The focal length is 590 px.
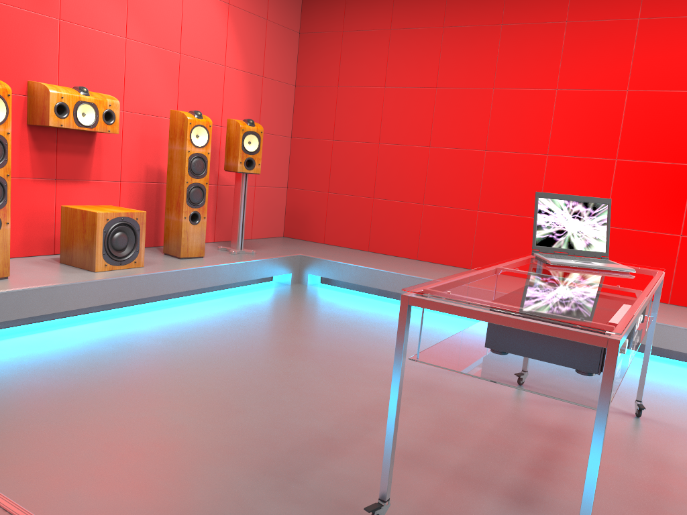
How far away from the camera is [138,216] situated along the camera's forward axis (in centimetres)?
373

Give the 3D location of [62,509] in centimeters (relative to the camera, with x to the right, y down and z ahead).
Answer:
(-77, 69, 164)

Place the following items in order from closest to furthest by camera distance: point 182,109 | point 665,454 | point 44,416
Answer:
point 44,416 → point 665,454 → point 182,109

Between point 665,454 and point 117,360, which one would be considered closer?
point 665,454

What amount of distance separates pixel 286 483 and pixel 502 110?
379cm

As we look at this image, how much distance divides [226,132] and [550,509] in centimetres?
371

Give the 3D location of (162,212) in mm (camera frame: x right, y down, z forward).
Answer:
(-1425, -356, 4673)

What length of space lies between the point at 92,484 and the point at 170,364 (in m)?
1.08

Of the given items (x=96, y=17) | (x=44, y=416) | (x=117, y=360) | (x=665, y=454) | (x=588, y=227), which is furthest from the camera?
(x=96, y=17)

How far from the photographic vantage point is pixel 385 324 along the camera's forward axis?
13.0 feet

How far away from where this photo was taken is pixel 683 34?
4122mm

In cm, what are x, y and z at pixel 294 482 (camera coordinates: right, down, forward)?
(-16, 71, 189)

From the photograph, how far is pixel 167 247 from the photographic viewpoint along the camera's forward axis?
4.34 m

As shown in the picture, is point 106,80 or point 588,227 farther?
point 106,80

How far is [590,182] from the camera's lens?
451 centimetres

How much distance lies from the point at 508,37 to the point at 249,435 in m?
3.89

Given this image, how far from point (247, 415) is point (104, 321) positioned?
4.87 ft

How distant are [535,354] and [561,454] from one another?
75cm

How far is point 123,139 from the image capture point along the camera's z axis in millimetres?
4268

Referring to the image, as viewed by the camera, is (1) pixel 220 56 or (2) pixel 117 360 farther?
(1) pixel 220 56

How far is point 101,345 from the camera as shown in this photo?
302cm

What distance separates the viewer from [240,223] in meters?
4.73

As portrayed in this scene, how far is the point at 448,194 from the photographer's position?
5.11 metres
